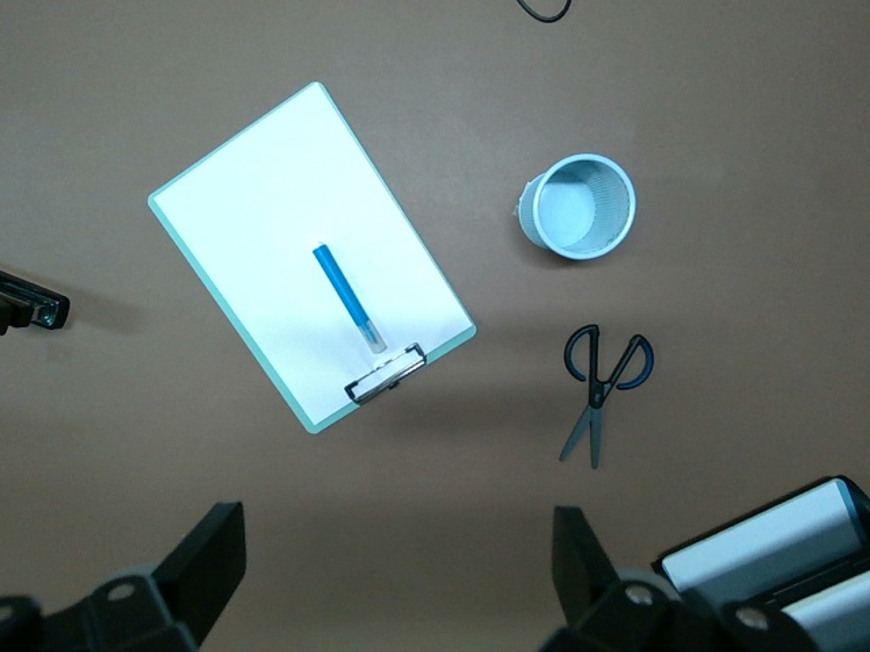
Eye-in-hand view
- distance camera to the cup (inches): 21.5
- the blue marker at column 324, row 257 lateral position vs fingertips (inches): left 4.1
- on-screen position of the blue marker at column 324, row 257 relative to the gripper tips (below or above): above
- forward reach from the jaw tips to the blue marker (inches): 15.5
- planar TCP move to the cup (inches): right 6.2, then up 5.4
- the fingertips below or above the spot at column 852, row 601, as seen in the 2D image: above
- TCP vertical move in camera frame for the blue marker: up
